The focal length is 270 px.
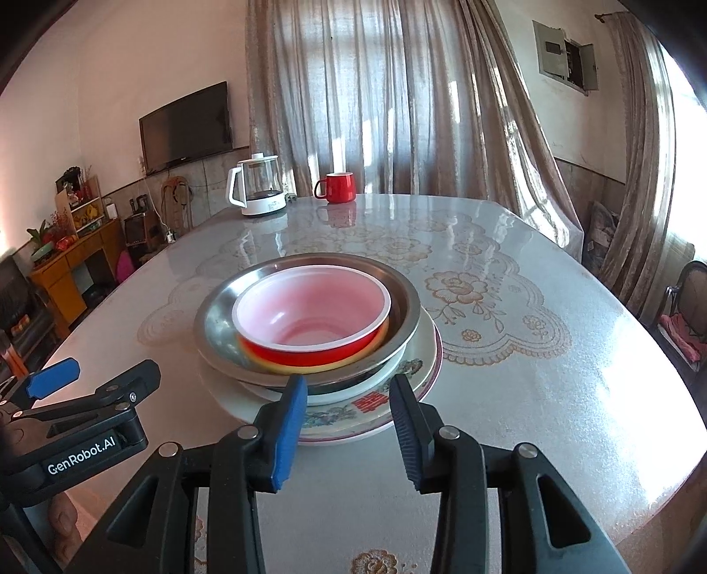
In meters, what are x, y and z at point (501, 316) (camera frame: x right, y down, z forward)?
(0.186, 0.009, 0.292)

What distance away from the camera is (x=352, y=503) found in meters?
0.142

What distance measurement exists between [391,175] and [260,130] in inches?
39.10

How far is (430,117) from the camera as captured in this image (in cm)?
141.5

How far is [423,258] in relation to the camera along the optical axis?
42.7 cm

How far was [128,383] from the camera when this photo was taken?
4.09 inches

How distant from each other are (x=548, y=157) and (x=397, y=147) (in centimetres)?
108.3

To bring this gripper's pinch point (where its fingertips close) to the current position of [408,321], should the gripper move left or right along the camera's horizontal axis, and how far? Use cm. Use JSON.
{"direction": "right", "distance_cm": 4.1}

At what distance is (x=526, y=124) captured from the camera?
1.209 m

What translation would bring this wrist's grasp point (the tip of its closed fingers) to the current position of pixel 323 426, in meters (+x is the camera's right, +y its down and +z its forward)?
(-0.016, 0.033, 0.021)

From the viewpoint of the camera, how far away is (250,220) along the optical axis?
681 millimetres

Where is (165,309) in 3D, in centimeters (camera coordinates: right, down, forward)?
(-27.0, 0.1, 33.9)

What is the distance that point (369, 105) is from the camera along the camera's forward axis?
140.8cm

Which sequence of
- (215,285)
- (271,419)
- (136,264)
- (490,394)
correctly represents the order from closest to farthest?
(271,419), (490,394), (215,285), (136,264)

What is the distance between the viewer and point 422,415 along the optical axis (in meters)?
0.088

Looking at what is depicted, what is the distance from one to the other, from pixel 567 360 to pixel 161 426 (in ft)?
1.345

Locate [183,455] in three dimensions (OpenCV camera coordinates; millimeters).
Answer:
(-50, 44, 62)

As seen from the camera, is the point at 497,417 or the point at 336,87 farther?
the point at 336,87

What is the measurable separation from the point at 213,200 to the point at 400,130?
5.098ft

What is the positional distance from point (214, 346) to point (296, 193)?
1898 mm

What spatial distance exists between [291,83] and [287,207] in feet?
4.557

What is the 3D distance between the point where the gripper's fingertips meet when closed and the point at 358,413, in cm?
3.9

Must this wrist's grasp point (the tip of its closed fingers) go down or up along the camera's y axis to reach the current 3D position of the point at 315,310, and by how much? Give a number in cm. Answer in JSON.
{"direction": "up", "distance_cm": 3.5}

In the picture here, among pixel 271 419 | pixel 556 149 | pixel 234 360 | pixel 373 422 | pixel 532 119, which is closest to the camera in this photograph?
pixel 271 419

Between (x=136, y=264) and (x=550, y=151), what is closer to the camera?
(x=550, y=151)

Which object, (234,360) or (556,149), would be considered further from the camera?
(556,149)

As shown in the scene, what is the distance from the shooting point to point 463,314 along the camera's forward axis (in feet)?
0.982
